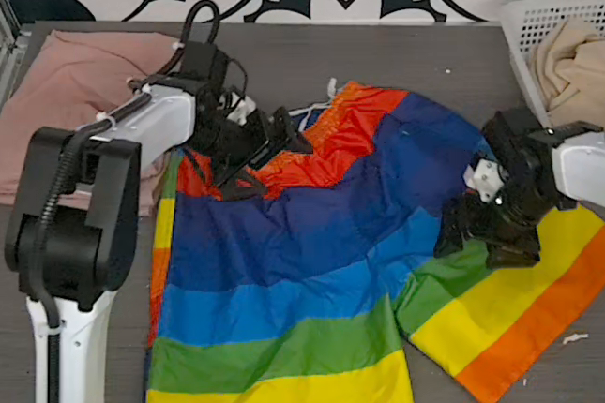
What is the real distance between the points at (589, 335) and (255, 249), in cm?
43.9
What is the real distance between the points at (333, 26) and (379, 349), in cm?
60.6
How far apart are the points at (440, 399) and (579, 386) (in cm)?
16.9
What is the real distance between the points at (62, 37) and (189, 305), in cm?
53.5
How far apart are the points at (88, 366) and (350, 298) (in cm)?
38.4
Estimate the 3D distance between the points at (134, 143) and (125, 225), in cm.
7.0
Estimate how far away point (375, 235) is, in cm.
96.0
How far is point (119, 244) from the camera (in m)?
0.595
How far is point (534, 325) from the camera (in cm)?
88.2
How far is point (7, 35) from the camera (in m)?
1.273
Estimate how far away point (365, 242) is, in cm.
95.5
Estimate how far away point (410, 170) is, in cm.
103.4
